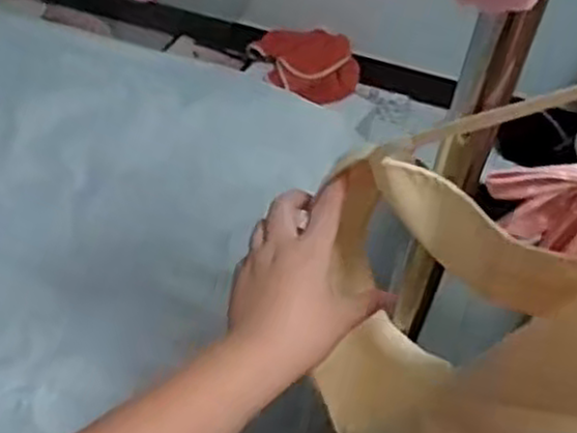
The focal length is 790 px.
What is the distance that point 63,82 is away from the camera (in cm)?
116.4

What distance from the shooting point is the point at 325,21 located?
167.8 cm

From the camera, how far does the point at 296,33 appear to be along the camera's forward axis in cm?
164.0

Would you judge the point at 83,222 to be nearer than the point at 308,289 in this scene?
No

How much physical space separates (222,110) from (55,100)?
248mm

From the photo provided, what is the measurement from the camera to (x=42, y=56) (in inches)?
46.58

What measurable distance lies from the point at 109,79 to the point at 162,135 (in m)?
0.115

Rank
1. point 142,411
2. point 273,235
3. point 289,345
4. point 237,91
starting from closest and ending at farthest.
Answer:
point 142,411, point 289,345, point 273,235, point 237,91

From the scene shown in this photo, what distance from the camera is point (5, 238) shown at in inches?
42.33

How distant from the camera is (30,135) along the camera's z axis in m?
1.137

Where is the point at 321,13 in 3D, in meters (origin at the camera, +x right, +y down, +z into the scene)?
(0.071, -0.435, 1.681)

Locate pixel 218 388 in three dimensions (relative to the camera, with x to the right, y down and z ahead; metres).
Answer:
(-0.037, 0.091, 0.416)

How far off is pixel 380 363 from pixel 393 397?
0.028m

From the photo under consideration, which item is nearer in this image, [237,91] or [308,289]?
[308,289]

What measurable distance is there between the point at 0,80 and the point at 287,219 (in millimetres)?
811

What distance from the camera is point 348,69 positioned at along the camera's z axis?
5.457 feet

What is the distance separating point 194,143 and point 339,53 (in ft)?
1.808

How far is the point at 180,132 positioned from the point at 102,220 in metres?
0.180

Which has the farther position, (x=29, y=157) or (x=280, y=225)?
(x=29, y=157)

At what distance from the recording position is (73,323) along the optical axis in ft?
3.306

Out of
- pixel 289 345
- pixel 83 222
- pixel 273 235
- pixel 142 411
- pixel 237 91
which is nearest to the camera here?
pixel 142 411

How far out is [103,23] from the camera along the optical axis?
1.819m

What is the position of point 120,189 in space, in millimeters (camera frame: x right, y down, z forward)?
(-245, -40, 1141)
